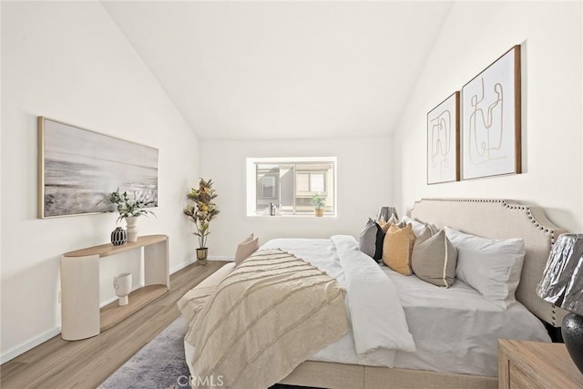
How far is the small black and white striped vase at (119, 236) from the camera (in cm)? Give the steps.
Edges: (118, 226), (118, 245)
Physical span ≈ 19.7 cm
Apparent span = 245 - 226 = 19 px
Focal length ≈ 280 px
Depth = focal length · physical span / apparent span = 280 · 19.7 / 19 = 290.3 cm
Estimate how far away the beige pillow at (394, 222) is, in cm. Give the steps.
Edges: (377, 222), (408, 222)
Physical span ≈ 32.3 cm
Apparent span = 408 - 377 = 31 px
Depth = focal length · physical span / apparent span = 280 · 32.3 / 31 = 291.7 cm
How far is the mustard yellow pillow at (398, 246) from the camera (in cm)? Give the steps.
Edges: (408, 224), (403, 275)
Physical span ≈ 40.2 cm
Apparent span = √((408 - 403)² + (275 - 224)²) = 51 px
Depth = focal length · physical span / apparent span = 280 · 40.2 / 51 = 220.7 cm
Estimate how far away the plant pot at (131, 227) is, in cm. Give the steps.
Edges: (131, 216), (131, 242)
Physical span ≈ 28.4 cm
Apparent span = 242 - 216 = 26 px
Depth = focal length · physical span / apparent span = 280 · 28.4 / 26 = 305.8 cm
